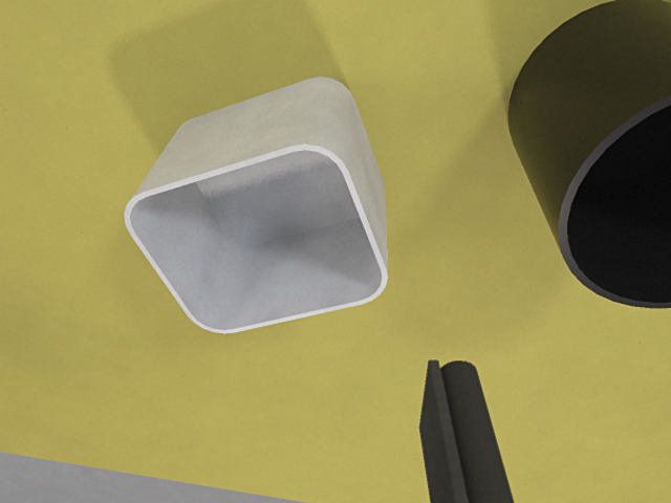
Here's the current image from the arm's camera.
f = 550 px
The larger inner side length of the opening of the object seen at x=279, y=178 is 9.3 cm.
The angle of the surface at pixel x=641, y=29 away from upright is 0 deg.
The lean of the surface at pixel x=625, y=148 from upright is 90 deg.
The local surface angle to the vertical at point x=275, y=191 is 90 deg.
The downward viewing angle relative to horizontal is 53 deg.
